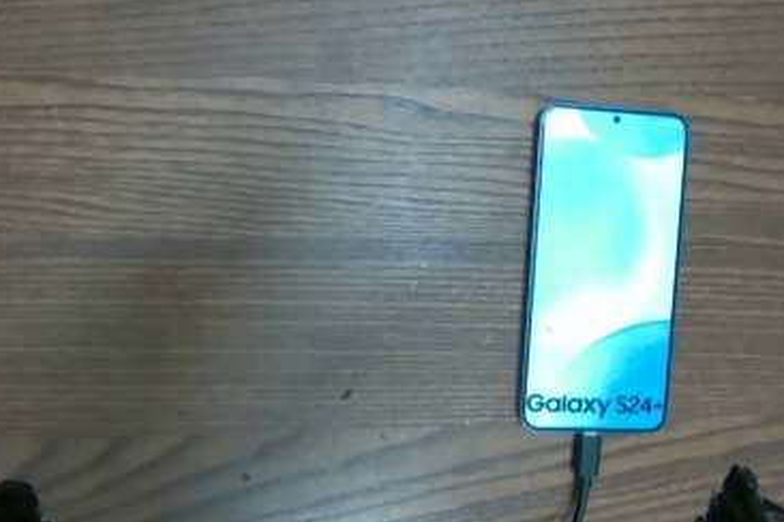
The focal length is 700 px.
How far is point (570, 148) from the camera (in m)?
0.33
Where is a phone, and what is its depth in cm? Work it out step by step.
Location: (609, 150)
Opposite edges: (589, 431), (615, 109)
Apparent size = √((615 − 589)² + (431 − 109)²) = 323 px
True size ≈ 15.7 cm
Distance = focal length × true size / apparent size = 700 × 15.7 / 323 = 34.0 cm
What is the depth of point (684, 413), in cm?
35.9
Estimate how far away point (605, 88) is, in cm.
34.0
